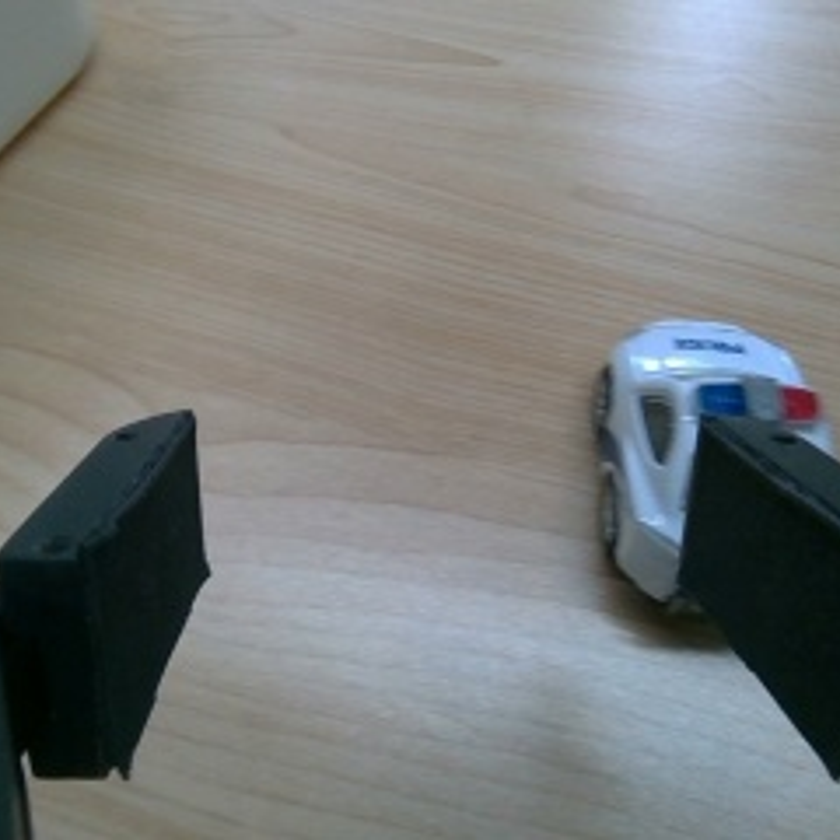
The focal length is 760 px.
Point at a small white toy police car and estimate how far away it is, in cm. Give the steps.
Pixel: (684, 376)
Edges: (602, 530), (772, 344)
Span in the image = sqrt((772 - 602)**2 + (530 - 344)**2) = 252 px
Physical span ~ 5.3 cm
Depth = focal length * physical span / span in the image = 760 * 5.3 / 252 = 16.0 cm
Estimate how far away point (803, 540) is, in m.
0.078
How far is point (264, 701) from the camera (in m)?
0.146
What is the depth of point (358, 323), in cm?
19.3
